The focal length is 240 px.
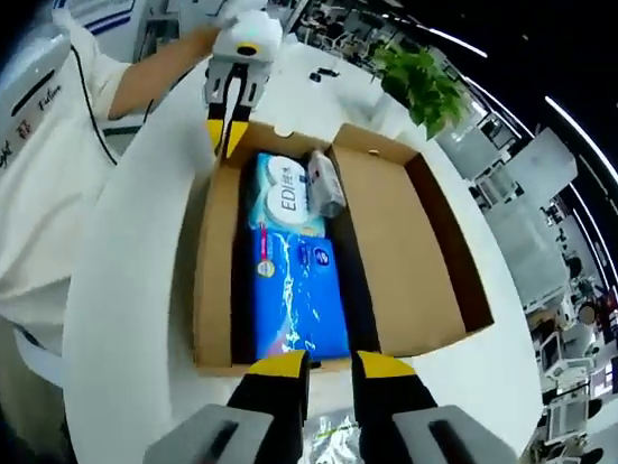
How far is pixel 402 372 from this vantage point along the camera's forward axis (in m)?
0.078

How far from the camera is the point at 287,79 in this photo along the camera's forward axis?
0.692 meters

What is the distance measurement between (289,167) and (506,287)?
0.809 metres

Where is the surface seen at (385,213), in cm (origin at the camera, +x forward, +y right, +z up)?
(29.0, 9.7, 2.4)

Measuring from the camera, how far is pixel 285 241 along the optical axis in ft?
0.805

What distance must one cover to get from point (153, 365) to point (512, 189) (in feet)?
11.510

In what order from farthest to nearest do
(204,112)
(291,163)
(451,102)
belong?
(451,102) > (204,112) > (291,163)

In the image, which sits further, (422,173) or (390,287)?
(422,173)

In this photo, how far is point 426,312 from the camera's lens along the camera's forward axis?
225 mm

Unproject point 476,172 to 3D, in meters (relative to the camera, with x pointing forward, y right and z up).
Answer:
(1.431, 1.256, 0.482)

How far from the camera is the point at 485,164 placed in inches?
54.18

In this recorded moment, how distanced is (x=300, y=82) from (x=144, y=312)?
2.664 feet

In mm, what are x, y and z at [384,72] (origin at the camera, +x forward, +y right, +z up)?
(621, 236, 534)

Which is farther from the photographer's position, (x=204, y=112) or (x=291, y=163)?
(x=204, y=112)

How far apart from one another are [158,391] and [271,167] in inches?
11.54

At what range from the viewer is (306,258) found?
24.4 centimetres

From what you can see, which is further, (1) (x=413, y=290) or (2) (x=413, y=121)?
(2) (x=413, y=121)

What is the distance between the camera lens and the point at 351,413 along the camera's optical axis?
21.3cm

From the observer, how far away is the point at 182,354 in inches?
7.51

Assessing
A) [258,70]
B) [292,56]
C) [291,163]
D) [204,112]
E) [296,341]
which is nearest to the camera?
[296,341]

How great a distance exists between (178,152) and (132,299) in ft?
0.793

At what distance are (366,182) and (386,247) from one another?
0.338 feet

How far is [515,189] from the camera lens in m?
2.151
